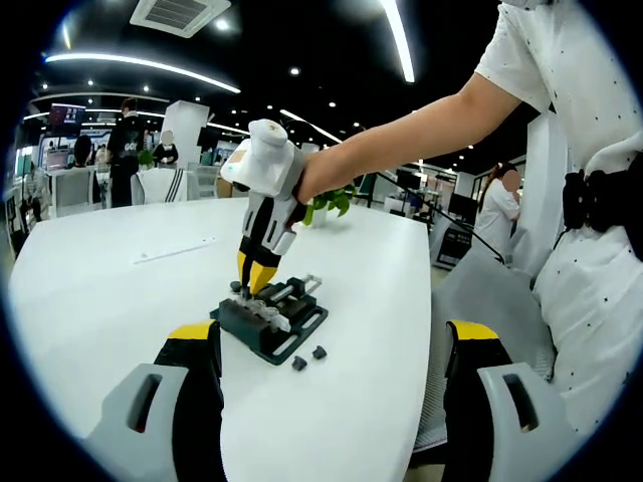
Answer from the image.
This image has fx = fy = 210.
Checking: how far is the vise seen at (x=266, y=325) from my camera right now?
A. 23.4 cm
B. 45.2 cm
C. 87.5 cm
A.
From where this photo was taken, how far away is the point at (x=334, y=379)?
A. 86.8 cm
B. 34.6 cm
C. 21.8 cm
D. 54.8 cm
C.
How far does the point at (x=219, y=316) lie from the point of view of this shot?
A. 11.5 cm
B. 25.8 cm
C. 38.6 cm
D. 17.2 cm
B.
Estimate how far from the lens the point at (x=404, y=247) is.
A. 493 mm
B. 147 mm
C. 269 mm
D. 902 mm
D.
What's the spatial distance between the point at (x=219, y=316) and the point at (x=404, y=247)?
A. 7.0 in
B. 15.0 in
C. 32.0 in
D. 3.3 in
C.
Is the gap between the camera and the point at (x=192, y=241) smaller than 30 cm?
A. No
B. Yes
A.
